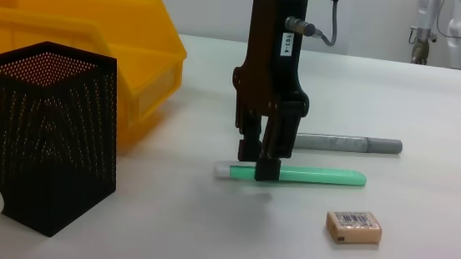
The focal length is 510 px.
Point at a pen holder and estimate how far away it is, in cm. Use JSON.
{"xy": [44, 147], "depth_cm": 32.4}
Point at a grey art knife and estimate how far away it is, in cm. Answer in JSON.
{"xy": [347, 145], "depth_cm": 48.4}
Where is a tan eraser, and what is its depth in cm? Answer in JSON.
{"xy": [354, 225], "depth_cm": 35.4}
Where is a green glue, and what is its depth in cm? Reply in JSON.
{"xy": [311, 175], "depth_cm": 42.3}
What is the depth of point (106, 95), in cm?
36.3
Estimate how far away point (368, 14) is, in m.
2.531
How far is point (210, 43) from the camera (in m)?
0.838
